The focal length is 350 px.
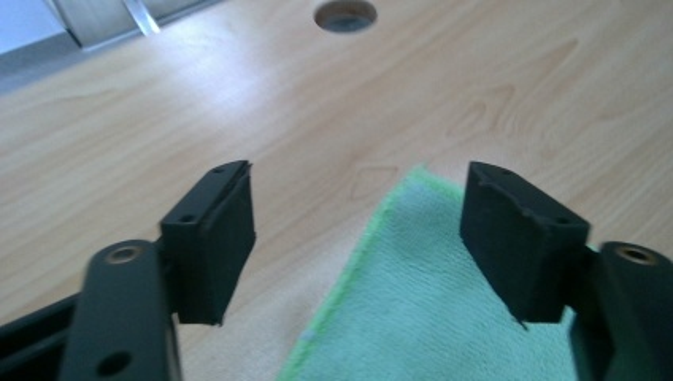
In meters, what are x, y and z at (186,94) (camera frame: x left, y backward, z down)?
(0.099, -0.226, -0.064)

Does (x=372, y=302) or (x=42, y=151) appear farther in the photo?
(x=42, y=151)

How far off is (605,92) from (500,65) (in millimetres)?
63

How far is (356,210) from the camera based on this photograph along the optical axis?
6.85 inches

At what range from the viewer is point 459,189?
0.582ft

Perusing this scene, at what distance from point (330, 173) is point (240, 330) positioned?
89 millimetres

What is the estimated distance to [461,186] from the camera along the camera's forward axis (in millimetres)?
179

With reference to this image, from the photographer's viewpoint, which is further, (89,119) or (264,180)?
(89,119)

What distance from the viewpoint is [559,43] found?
9.31 inches

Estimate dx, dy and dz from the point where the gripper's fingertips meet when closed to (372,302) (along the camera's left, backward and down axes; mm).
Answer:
(-6, -38, 46)

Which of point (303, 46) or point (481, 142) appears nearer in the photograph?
point (481, 142)

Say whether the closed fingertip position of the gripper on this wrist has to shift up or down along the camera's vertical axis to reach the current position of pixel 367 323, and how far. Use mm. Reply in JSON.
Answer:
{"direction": "down", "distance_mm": 54}

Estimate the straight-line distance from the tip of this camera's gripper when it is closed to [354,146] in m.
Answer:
0.09

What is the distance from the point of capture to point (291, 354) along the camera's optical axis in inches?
5.50

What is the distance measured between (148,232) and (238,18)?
0.18m

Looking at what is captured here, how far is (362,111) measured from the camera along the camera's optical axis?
0.690ft

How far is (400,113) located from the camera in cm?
20.8

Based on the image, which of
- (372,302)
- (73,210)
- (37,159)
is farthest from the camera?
(37,159)

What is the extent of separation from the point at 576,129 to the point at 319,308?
0.17 metres

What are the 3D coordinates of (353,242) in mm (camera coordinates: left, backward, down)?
(-8, -165, 24)

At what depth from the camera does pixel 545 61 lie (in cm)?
22.7

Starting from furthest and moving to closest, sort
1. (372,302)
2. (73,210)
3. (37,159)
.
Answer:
(37,159)
(73,210)
(372,302)

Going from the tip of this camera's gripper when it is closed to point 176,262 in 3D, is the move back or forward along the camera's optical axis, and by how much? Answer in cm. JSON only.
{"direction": "back", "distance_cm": 4.5}

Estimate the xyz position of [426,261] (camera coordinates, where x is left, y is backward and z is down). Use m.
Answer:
(-0.041, -0.158, 0.032)

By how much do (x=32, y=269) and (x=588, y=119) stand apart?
0.31m

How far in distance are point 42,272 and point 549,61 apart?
316 mm

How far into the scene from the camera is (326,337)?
0.14 m
